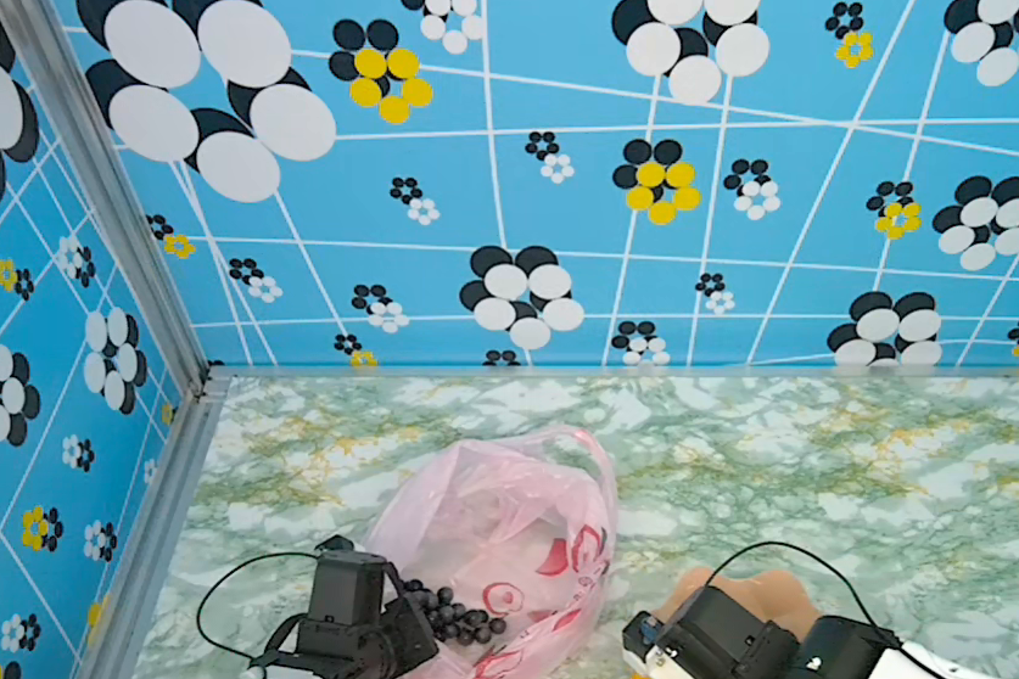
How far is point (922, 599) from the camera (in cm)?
100.6
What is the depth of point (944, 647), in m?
0.96
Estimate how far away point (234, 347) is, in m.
1.23
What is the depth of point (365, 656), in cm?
76.3
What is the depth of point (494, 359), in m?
1.26
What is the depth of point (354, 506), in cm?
108.8
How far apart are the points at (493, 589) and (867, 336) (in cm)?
62.8
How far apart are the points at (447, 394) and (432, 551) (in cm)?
25.6
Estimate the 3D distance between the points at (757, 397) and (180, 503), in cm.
75.4
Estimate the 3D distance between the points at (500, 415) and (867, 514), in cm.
47.5
